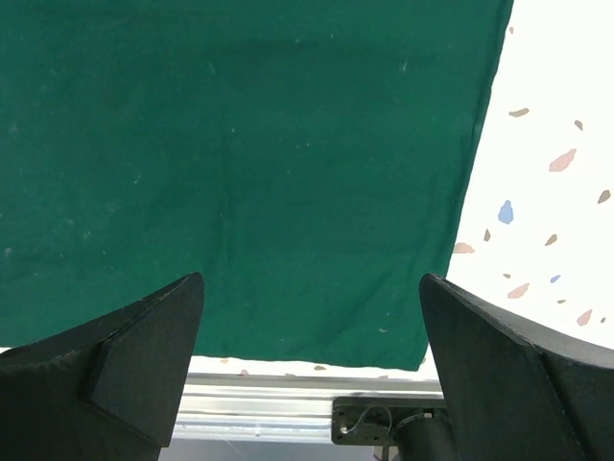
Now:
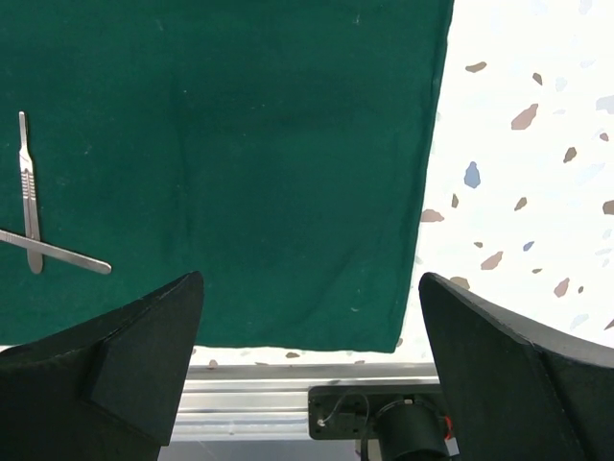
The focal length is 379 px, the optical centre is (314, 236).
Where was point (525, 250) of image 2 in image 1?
[552, 282]
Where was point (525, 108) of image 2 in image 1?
[564, 152]
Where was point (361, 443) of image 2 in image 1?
[382, 449]
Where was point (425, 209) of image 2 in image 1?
[458, 242]
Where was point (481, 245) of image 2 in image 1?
[509, 276]
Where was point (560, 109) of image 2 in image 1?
[599, 153]
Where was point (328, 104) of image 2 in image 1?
[371, 144]
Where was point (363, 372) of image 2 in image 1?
[384, 385]
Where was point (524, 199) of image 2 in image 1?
[554, 236]
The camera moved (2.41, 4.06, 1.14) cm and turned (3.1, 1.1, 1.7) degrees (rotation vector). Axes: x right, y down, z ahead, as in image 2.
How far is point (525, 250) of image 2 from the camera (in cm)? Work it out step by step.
Match in image 1: (552, 282)
Lens distortion: small
Without the rotation = (552, 282) rotated by (-3.1, -1.1, -1.7) degrees = (545, 295)
Disparity in y = 295 - 250 = 45 px
Pixels from centre = 295 - 236 = 59 px
Depth = (focal length * move down - pixels from centre * move ahead) / disparity = (379 * 4.06 - 59 * 1.14) / 45 = (1538.74 - 67.26) / 45 = 1471.48 / 45 = 32.7 cm
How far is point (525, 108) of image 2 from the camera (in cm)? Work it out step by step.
Match in image 1: (564, 152)
Lens distortion: small
Without the rotation = (564, 152) rotated by (-3.1, -1.1, -1.7) degrees = (549, 167)
Disparity in y = 167 - 108 = 59 px
Pixels from centre = 167 - 236 = -69 px
Depth = (focal length * move down - pixels from centre * move ahead) / disparity = (379 * 4.06 - (-69) * 1.14) / 59 = (1538.74 - (-78.66)) / 59 = 1617.4 / 59 = 27.4 cm
